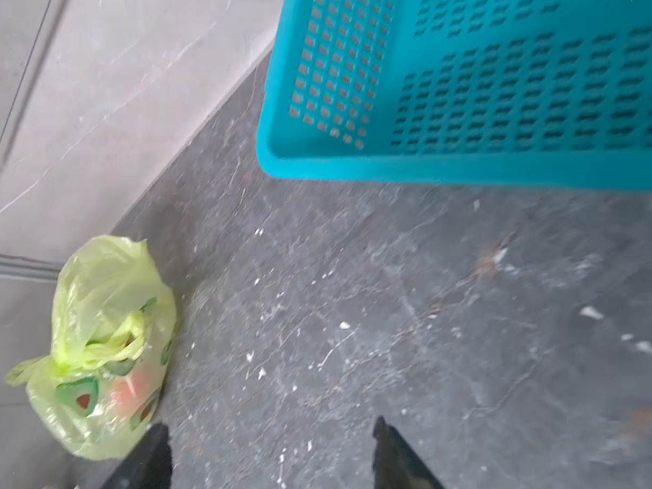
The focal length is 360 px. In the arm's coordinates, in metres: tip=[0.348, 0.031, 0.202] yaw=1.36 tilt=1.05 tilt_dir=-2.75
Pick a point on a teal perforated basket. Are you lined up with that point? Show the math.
Teal perforated basket: at (559, 52)
Where the gripper would land if lowered straight down: (496, 401)
Gap right in the image ≈ 0.074 m
Gap up in the image ≈ 0.195 m
Image right, in the arm's axes = (cos(yaw), sin(yaw)) = (cos(1.36), sin(1.36)) = (0.209, 0.978)
Image up, in the arm's axes = (-sin(yaw), cos(yaw)) = (-0.978, 0.209)
Move = gap right · image right + gap up · image up = 0.074 · (0.209, 0.978) + 0.195 · (-0.978, 0.209) = (-0.175, 0.113) m
Target = tip + move = (0.348, 0.031) + (-0.175, 0.113) = (0.173, 0.144) m
Length of the move = √((-0.175)² + 0.113²) = 0.208 m
Lined up (within 0.02 m)? 0.208 ≥ 0.02, so no
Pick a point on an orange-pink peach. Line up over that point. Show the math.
Orange-pink peach: at (131, 385)
Where the gripper would land if lowered straight down: (496, 401)
Gap right in the image ≈ -0.381 m
Gap up in the image ≈ -0.001 m
Image right, in the arm's axes = (cos(yaw), sin(yaw)) = (cos(1.36), sin(1.36)) = (0.209, 0.978)
Image up, in the arm's axes = (-sin(yaw), cos(yaw)) = (-0.978, 0.209)
Move = gap right · image right + gap up · image up = -0.381 · (0.209, 0.978) + (-0.001) · (-0.978, 0.209) = (-0.079, -0.373) m
Target = tip + move = (0.348, 0.031) + (-0.079, -0.373) = (0.269, -0.342) m
Length of the move = √((-0.079)² + (-0.373)²) = 0.381 m
Already lined up (within 0.02 m)? 0.381 ≥ 0.02, so no
